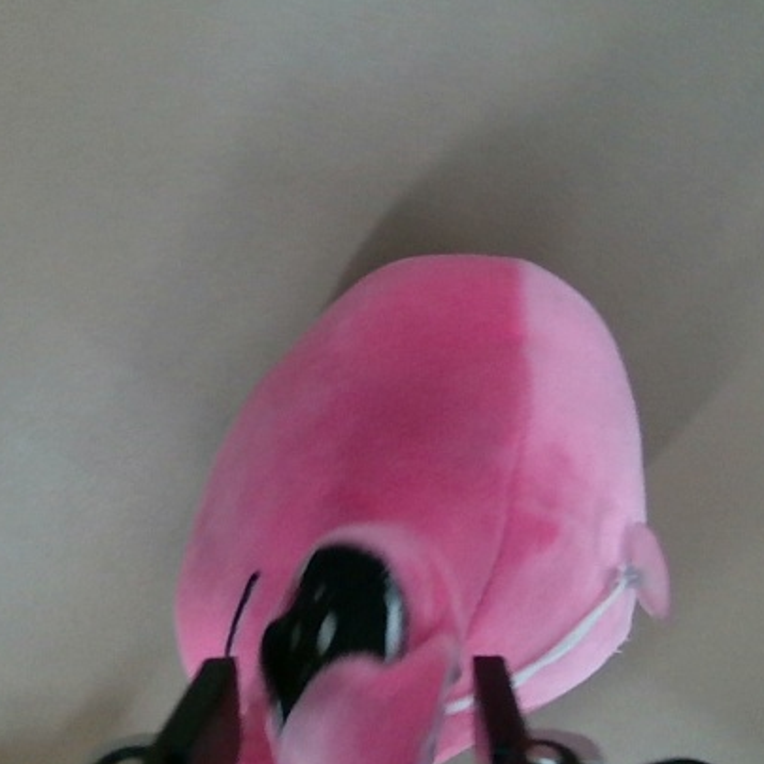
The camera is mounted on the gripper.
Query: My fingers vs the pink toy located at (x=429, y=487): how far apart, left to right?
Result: Right: 1.7 cm.
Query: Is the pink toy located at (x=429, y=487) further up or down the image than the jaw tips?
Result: Up.
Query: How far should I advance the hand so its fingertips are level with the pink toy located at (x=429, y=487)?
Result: 1.0 cm.
